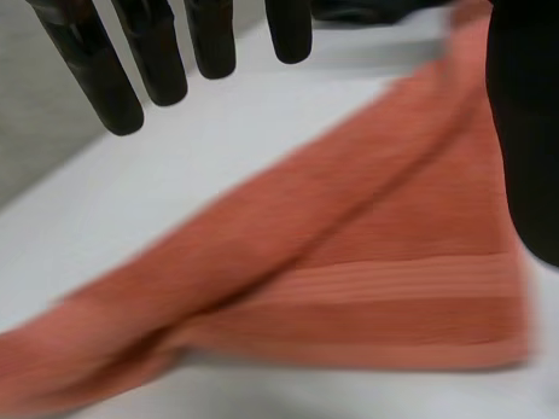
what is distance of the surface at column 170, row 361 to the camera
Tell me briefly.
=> It's roughly 11.1 inches from the lens.
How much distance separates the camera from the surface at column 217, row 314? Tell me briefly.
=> The depth is 11.5 inches.
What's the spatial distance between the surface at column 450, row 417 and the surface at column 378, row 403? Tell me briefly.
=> ~1.3 inches
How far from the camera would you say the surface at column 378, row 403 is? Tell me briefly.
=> About 9.0 inches from the camera.
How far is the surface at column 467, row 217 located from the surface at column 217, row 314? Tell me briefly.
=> I get 6.9 inches.
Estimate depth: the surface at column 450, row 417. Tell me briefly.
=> That's 8.5 inches.
